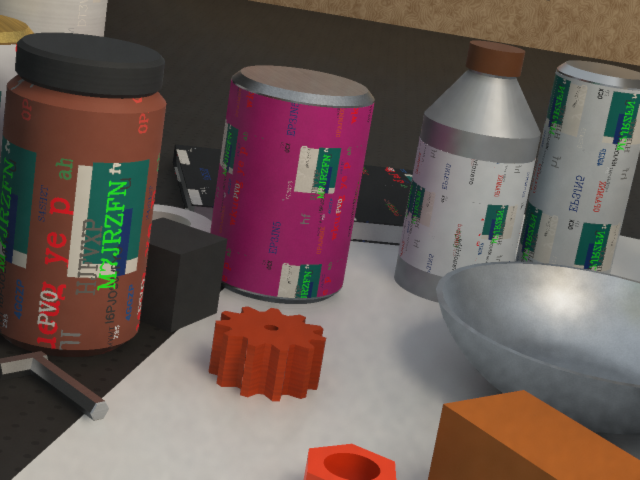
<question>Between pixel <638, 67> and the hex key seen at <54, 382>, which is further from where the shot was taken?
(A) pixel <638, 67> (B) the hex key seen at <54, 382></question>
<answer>A</answer>
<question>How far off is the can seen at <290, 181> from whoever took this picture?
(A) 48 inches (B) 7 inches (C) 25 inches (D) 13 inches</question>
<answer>C</answer>
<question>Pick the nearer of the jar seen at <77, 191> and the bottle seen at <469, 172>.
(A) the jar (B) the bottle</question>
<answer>A</answer>
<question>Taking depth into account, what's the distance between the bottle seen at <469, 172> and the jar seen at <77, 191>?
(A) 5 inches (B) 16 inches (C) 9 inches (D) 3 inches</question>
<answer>C</answer>
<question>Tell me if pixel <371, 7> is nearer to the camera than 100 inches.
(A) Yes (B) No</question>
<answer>A</answer>
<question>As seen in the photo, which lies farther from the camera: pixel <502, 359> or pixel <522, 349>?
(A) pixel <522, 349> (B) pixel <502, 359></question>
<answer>A</answer>
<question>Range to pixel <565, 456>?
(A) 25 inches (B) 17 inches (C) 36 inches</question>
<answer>B</answer>
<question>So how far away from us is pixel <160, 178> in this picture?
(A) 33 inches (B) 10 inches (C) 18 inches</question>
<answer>A</answer>
